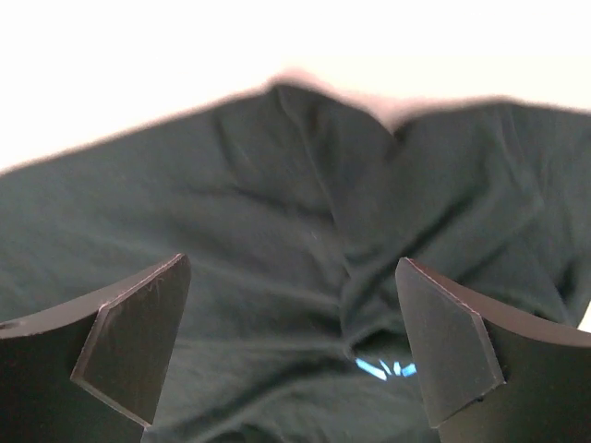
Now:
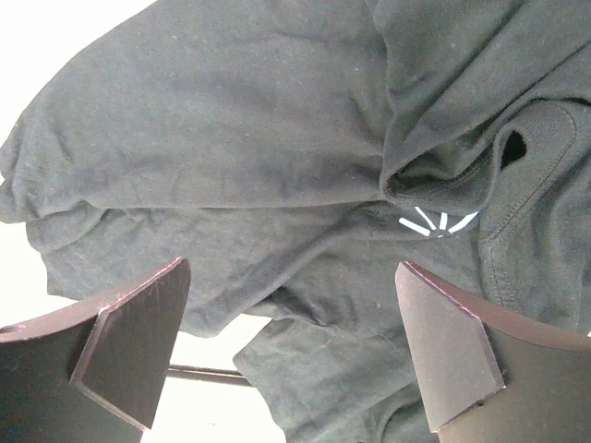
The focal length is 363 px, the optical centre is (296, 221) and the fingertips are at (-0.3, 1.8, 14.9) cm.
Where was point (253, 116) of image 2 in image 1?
[209, 260]
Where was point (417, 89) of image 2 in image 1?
[371, 261]
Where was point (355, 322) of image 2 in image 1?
out of view
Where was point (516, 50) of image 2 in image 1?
[452, 245]
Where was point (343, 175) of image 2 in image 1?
[304, 323]
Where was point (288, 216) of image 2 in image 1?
[247, 352]
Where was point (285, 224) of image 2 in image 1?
[245, 359]
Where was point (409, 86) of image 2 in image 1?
[363, 257]
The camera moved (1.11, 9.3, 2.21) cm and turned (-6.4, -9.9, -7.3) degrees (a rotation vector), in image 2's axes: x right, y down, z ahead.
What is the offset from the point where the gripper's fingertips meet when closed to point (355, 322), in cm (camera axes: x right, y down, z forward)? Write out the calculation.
In image 1: out of view, so can't triangulate
Depth by eye ~ 29.2 cm
Right of the camera = (x - centre x) * depth / focal length = (355 - 296) * 29.2 / 363 = 4.7 cm
Down from the camera = (y - centre y) * depth / focal length = (322 - 221) * 29.2 / 363 = 8.1 cm
Offset = (right, down, depth) - fingertips = (4.7, 8.1, 29.2) - (-0.3, 1.8, 14.9) = (5.0, 6.3, 14.3) cm
If I closed now, would that point be between the fingertips? no
